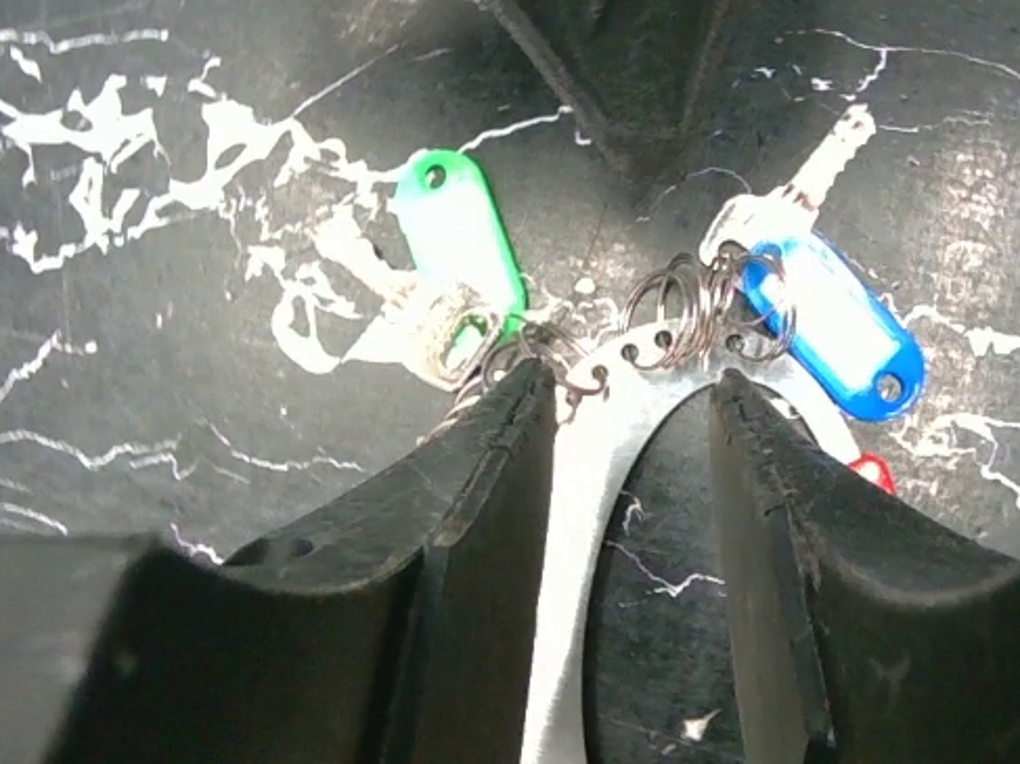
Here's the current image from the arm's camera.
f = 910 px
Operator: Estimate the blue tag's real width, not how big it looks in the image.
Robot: ~2.1 centimeters
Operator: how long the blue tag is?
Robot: ~4.8 centimeters
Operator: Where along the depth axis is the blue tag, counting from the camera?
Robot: ~20.0 centimeters
